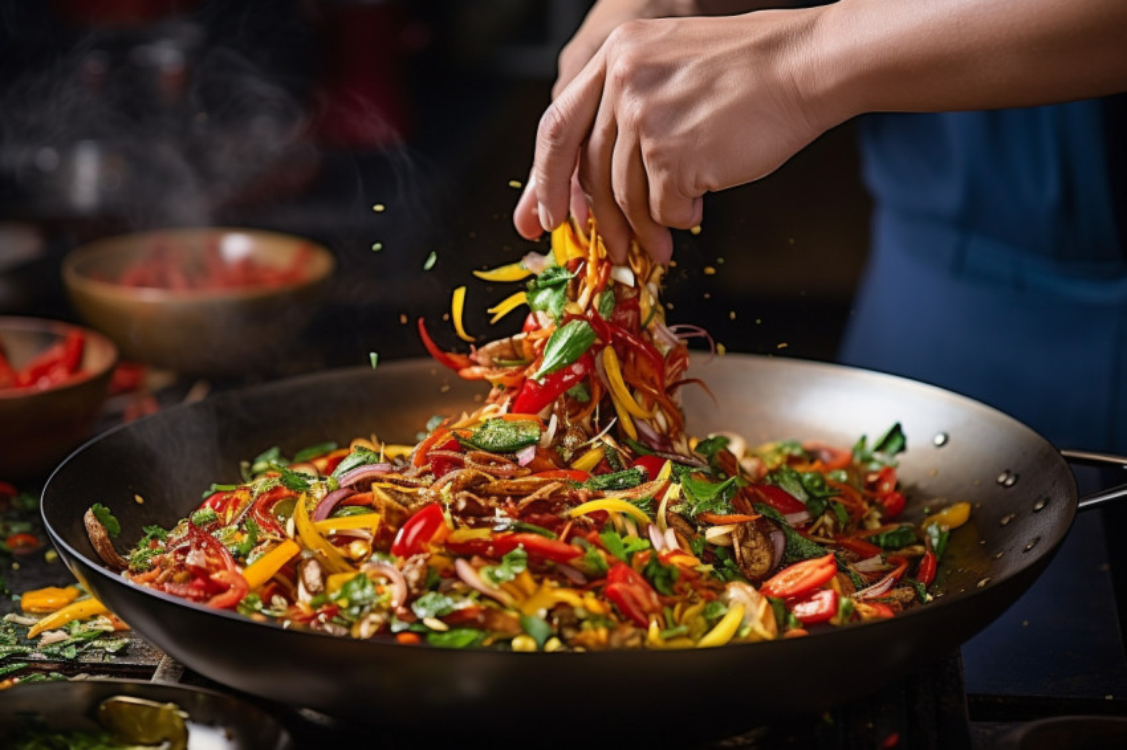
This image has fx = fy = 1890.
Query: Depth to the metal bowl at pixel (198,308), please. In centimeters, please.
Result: ~106.0 cm
